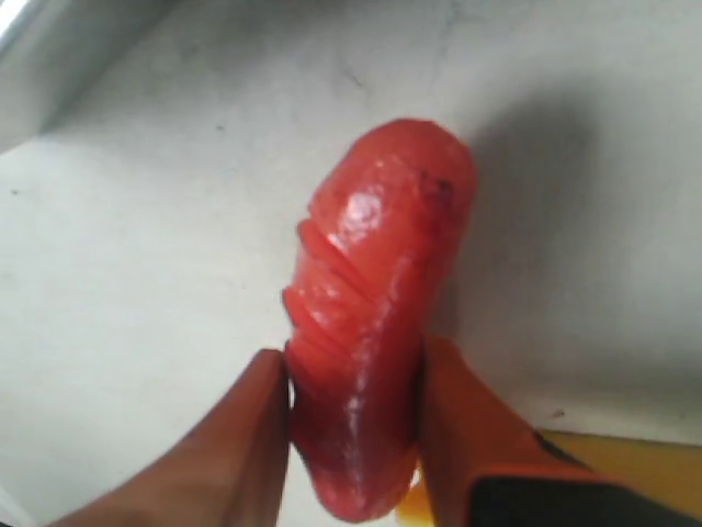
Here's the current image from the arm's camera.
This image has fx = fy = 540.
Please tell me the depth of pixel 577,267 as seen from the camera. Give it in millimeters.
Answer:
114 millimeters
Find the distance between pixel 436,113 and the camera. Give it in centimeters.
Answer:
11.1 centimeters
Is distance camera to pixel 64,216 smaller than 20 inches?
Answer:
Yep
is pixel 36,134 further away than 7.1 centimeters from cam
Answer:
Yep
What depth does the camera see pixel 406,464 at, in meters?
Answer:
0.072 meters
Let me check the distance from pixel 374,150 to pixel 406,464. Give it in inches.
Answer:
1.9 inches
